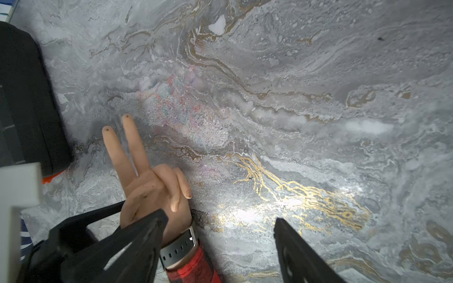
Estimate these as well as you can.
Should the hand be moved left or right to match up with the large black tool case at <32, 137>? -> left
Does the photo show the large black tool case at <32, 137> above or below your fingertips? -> above
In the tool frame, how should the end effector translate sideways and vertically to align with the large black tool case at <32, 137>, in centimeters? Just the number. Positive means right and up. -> [-34.9, -4.1]
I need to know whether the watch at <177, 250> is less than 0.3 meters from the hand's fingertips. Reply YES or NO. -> YES
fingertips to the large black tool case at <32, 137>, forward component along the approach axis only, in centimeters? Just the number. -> 19.7
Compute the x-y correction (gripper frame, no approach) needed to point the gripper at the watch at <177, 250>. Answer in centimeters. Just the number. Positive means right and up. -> [-5.4, -11.5]
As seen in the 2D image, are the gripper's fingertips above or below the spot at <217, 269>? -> above
